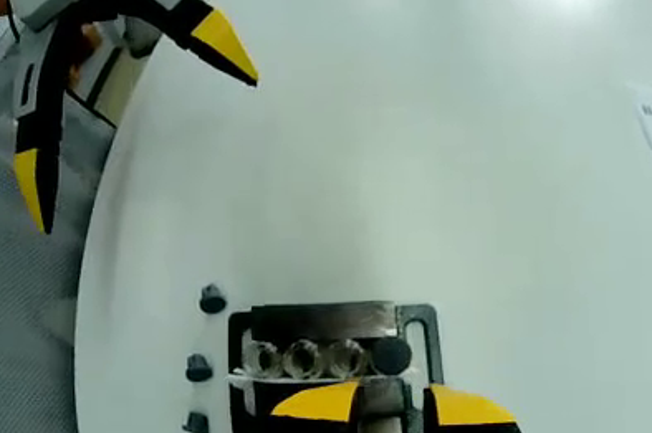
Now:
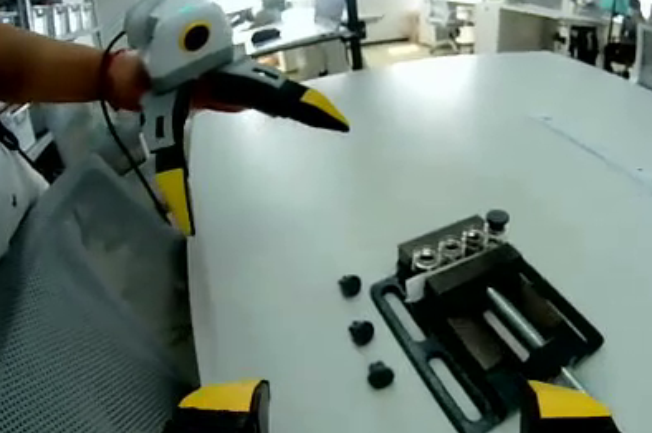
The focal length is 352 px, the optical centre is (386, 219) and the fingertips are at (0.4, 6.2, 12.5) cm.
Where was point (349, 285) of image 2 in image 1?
[210, 303]
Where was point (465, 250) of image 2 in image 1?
[323, 370]
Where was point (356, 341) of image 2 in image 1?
[190, 377]
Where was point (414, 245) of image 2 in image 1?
[263, 328]
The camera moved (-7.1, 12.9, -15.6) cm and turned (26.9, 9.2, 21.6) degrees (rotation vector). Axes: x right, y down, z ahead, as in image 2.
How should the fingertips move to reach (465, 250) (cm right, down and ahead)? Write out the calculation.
Match in image 1: (323, 370)
Lens distortion: small
Corrected for the turn = (323, 370) rotated by (-26.9, -9.2, -21.6) degrees = (353, 686)
Parallax in y = 686 − 250 = 436 px
Pixels from centre = 686 − 219 = 467 px
Depth = (focal length × move down − pixels from centre × move ahead) / parallax = (352 × 12.9 − 467 × (-15.6)) / 436 = (4540.8 − (-7285.2)) / 436 = 11826 / 436 = 27.1 cm
Right of the camera = (x − centre x) × depth / focal length = (465 − 386) × 27.1 / 352 = 6.1 cm
Down from the camera = (y − centre y) × depth / focal length = (250 − 219) × 27.1 / 352 = 2.4 cm
From the fingertips = (right, down, depth) − fingertips = (6.1, 2.4, 27.1) − (0.4, 6.2, 12.5) = (5.7, -3.8, 14.6) cm
Between the fingers? no
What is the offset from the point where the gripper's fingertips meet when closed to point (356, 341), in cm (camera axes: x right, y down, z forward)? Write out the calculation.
Match in image 1: (190, 377)
Lens distortion: too large to triangulate
Depth by eye ≈ 25.2 cm
Right of the camera ≈ -2.3 cm
Down from the camera ≈ 9.1 cm
From the fingertips = (right, down, depth) − fingertips = (-2.3, 9.1, 25.2) − (0.4, 6.2, 12.5) = (-2.7, 2.9, 12.7) cm
Between the fingers? no
